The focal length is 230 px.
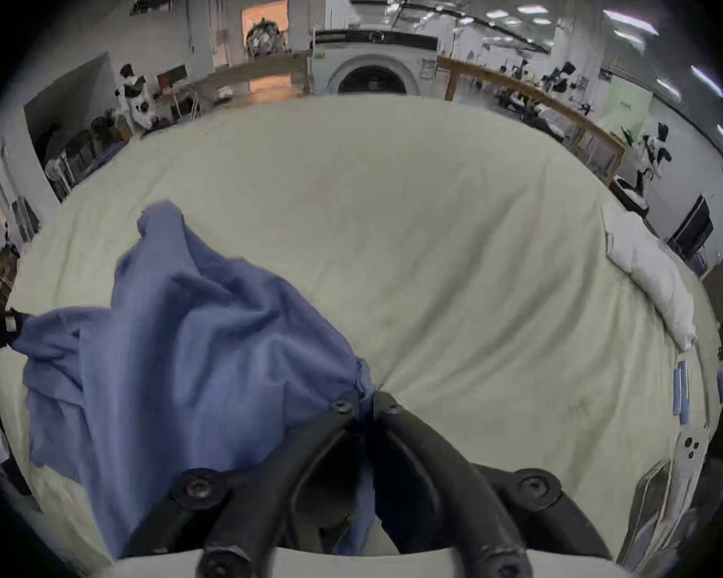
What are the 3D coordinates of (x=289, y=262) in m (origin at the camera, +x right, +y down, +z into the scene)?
(-0.057, -0.021, 0.178)

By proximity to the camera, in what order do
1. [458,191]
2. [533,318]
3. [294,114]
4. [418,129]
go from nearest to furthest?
[533,318]
[458,191]
[418,129]
[294,114]

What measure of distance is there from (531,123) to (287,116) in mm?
4014

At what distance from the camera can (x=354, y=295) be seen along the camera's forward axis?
0.163 meters

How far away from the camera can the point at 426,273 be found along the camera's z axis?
173 mm

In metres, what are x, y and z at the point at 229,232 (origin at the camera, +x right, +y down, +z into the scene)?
(-0.127, -0.055, 0.197)

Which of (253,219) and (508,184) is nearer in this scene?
(253,219)

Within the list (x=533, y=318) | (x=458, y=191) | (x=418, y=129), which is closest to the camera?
(x=533, y=318)

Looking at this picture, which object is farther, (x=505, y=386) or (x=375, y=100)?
(x=375, y=100)

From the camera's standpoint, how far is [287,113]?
40.7 cm

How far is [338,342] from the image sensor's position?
12.5 cm

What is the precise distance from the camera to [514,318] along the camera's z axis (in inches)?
5.94

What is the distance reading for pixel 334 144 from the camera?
293 millimetres

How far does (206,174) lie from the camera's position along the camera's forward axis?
0.264 metres

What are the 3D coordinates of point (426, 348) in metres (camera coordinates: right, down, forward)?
(0.042, 0.038, 0.142)

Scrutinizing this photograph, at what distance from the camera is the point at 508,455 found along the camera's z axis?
0.330 feet

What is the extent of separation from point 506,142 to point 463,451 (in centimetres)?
54.4

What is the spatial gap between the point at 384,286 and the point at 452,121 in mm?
470

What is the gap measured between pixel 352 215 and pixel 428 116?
399mm

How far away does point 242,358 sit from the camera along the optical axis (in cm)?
12.4

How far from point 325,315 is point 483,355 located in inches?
4.34

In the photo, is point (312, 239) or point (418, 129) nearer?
point (312, 239)

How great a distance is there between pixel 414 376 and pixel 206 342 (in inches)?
5.20
